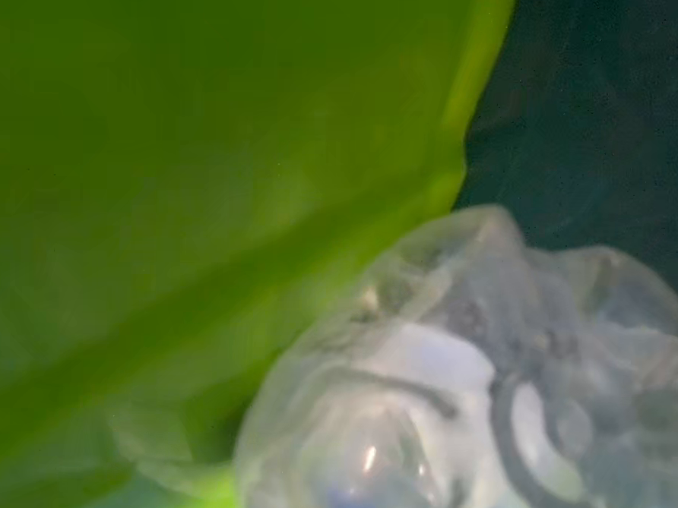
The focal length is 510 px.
[request] Depth of the point at <494, 136> from the viewer?
[reply] ~81 millimetres
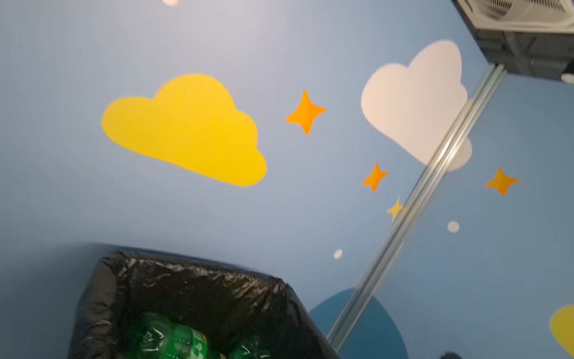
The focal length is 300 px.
[request] Depth of the point at <176, 159> from the viewer?
[reply] ~415 millimetres
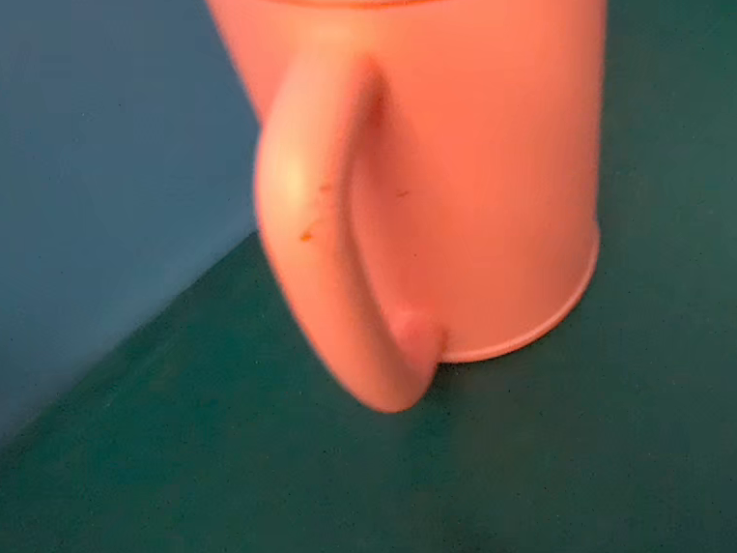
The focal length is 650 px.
[request] Depth of the point at <446, 66> from the viewer?
[reply] ~126 millimetres
